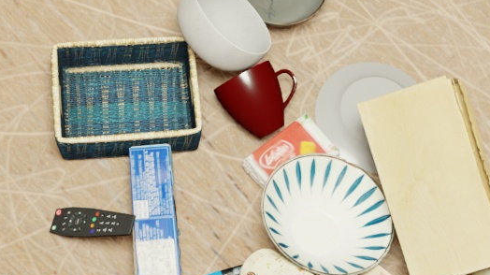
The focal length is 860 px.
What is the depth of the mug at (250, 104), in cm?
117.2
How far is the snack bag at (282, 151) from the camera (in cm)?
116.5
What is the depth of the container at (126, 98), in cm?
114.3
